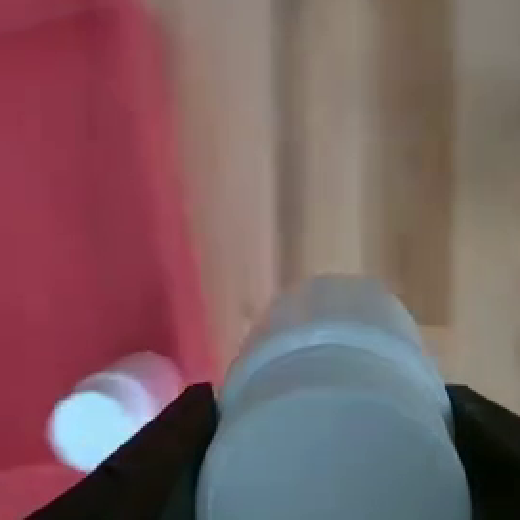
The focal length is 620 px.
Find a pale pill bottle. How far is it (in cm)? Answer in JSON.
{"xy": [331, 484], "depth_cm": 7.6}
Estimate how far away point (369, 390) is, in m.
0.075
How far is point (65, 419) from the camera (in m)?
0.262
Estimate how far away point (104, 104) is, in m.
0.318
